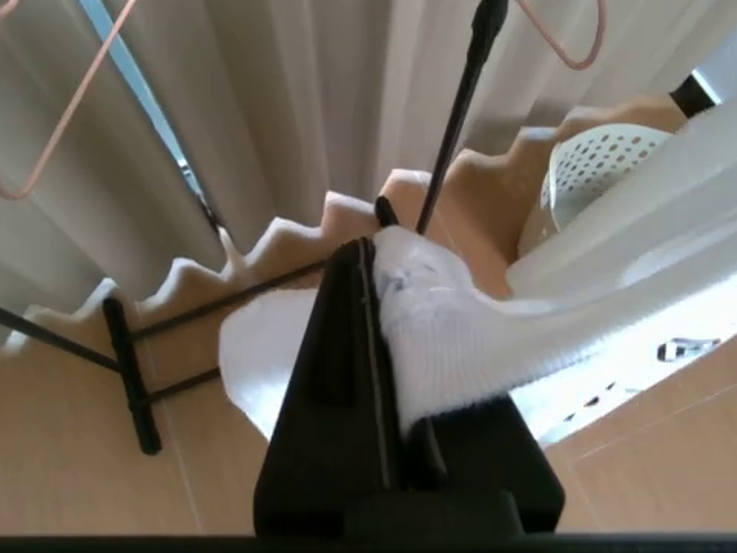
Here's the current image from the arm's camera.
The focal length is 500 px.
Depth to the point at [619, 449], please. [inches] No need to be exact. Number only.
47
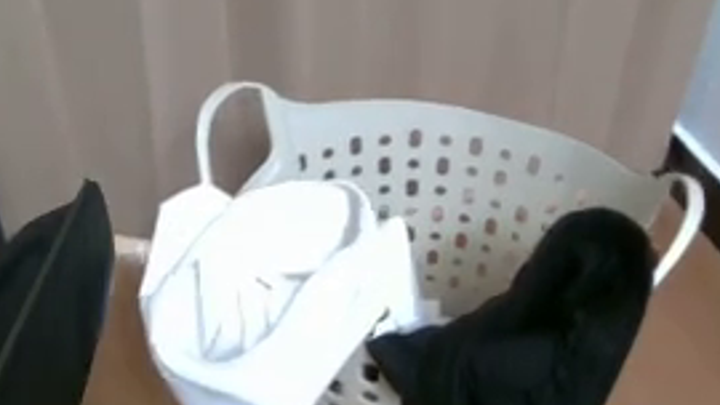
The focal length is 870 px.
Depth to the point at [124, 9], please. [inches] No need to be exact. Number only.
40
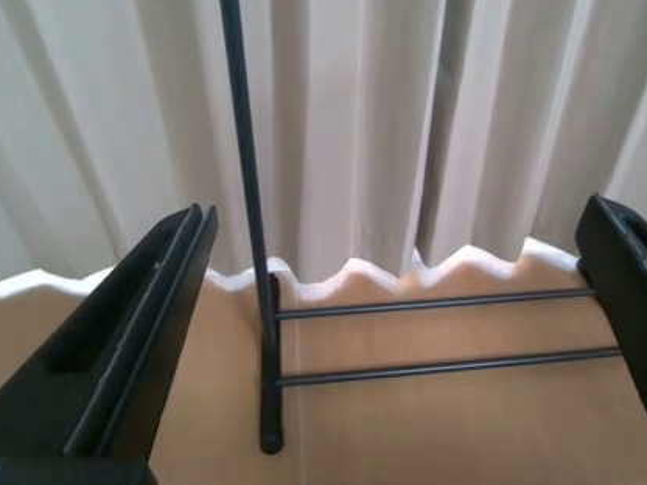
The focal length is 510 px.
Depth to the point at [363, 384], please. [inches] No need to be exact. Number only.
38
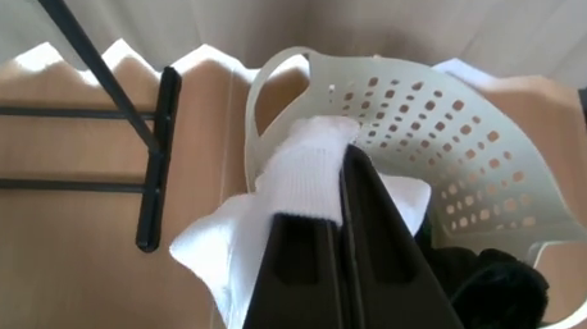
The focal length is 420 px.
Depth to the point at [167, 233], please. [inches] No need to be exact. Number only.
33
